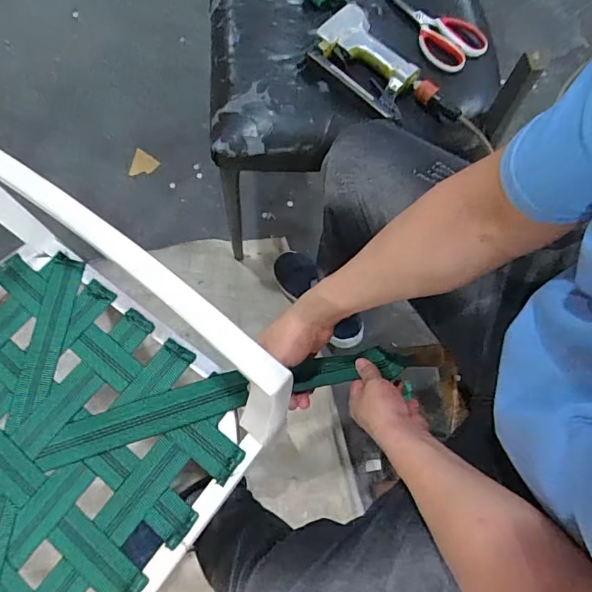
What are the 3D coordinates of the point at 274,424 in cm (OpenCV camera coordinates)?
(-2.7, 15.7, 57.8)

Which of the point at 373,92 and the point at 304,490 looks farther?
the point at 304,490

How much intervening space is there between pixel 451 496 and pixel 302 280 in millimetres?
626

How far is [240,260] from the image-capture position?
1.097 meters

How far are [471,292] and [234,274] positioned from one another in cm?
67.0

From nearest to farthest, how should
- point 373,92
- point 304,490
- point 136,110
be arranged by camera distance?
point 373,92 < point 304,490 < point 136,110

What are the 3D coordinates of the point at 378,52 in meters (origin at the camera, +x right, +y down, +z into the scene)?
(0.125, -0.375, 0.687)

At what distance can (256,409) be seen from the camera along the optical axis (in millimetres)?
577

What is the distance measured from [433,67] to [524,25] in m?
0.881

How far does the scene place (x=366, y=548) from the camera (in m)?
0.501

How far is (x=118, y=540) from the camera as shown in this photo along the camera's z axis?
1.793ft

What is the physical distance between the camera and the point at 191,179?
3.859 ft

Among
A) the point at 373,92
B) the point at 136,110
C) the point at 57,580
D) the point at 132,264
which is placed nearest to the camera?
the point at 132,264

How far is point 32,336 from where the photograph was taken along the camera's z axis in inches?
24.13

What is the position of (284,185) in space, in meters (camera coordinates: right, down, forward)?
(-0.029, -0.275, 1.120)

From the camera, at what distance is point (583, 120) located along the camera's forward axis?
33.0cm

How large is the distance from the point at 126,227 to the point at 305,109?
604 mm

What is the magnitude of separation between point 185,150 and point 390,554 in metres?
1.037

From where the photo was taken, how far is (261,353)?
1.400ft

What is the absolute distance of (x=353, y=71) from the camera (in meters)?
0.686

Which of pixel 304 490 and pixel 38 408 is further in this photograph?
pixel 304 490

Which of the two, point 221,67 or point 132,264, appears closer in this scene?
point 132,264

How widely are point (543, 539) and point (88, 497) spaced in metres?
0.478
